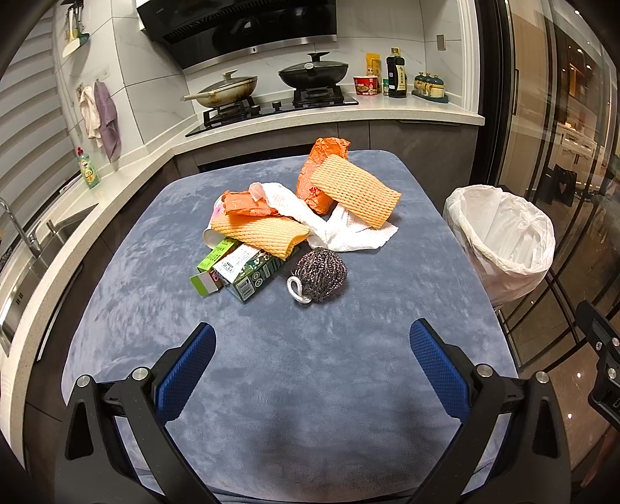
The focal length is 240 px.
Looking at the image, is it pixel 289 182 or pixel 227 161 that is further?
pixel 227 161

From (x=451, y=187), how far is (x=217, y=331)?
3.643ft

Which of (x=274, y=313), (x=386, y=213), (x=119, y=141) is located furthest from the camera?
(x=119, y=141)

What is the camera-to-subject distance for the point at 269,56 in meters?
0.99

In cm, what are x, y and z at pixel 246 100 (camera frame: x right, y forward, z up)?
(-34.4, 105.2, 80.1)

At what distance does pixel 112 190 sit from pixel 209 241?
1.979ft

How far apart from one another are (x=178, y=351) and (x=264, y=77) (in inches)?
57.38

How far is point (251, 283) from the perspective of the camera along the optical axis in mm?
283

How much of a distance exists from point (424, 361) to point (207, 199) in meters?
0.53

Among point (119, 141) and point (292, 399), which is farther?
point (119, 141)

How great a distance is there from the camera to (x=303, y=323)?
0.869ft

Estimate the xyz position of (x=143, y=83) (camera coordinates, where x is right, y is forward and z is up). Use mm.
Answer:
(-767, 679, 775)

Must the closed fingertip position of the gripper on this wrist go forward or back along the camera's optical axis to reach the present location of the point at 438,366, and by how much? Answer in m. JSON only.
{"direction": "back", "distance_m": 0.053}

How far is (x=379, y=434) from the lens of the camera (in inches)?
6.55

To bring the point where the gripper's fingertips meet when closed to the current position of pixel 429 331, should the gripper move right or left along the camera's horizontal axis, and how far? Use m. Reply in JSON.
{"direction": "right", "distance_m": 0.054}

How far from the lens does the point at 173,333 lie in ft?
0.87

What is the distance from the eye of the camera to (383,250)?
332 mm

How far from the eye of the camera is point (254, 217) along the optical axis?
0.30 meters

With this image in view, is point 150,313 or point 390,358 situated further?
point 150,313

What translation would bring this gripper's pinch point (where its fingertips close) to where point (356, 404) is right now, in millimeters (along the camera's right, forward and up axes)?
(44, 61, -111)

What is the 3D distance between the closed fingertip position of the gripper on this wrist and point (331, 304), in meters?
0.15

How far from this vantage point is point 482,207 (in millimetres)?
452

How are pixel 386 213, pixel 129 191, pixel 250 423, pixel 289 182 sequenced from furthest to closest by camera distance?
pixel 129 191 → pixel 289 182 → pixel 386 213 → pixel 250 423

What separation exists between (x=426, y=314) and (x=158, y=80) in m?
1.40

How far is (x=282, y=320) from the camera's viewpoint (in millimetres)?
270

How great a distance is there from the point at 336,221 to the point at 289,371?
0.22 metres

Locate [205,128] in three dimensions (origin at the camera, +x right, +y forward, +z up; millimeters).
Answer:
(-453, 859, 530)
